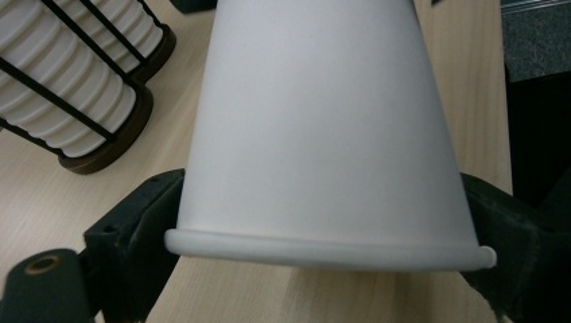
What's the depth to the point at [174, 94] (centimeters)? 27.3
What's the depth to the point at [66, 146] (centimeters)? 24.6
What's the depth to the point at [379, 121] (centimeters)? 6.0
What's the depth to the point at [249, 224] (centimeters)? 5.7
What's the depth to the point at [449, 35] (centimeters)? 17.8
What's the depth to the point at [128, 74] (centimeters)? 30.2
